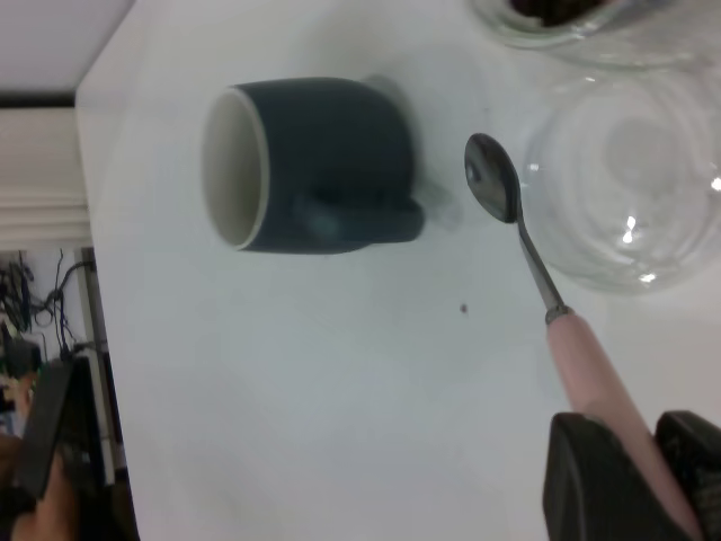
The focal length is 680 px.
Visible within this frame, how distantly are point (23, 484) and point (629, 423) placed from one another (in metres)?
1.540

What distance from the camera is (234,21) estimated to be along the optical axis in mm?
517

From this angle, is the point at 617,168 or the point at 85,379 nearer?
the point at 617,168

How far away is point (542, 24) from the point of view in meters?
0.207

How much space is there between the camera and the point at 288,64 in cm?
45.9

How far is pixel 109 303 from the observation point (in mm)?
878

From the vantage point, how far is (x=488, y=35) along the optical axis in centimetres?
31.4

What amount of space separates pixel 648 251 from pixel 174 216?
1.620 feet

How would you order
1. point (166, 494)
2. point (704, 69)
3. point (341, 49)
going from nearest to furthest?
point (704, 69) < point (341, 49) < point (166, 494)

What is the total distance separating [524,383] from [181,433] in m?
0.484

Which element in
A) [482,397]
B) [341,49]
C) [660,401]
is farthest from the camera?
[341,49]

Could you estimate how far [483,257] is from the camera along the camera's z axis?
328mm

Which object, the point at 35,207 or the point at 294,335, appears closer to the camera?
the point at 294,335

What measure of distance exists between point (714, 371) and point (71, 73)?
0.827 meters

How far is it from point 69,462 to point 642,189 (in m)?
1.486

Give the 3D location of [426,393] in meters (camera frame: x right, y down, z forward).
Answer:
(0.039, 0.064, 0.374)

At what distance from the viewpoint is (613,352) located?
27.5cm

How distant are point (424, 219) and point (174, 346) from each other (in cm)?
44.0

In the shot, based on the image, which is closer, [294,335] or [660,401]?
[660,401]

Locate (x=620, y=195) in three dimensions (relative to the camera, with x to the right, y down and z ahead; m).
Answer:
(0.102, -0.031, 0.266)

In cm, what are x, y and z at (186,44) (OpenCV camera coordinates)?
(-14.4, -20.0, 59.4)

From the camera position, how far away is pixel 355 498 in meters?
0.447

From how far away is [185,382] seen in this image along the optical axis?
27.02 inches
